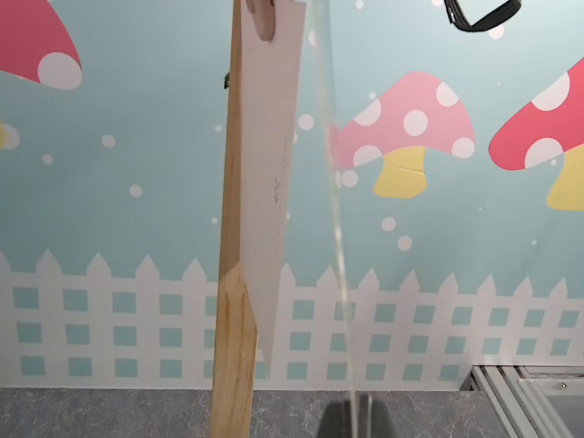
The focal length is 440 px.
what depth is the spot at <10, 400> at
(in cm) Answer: The depth is 60.6 centimetres.
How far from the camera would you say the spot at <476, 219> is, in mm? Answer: The camera is 596 millimetres from the spot at <476, 219>.
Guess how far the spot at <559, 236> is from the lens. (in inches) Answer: It's about 23.9 inches away.
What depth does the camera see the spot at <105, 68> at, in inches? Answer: It's about 20.8 inches away.
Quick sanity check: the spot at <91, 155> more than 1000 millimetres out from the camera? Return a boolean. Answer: False
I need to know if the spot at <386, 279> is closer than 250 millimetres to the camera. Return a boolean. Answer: False
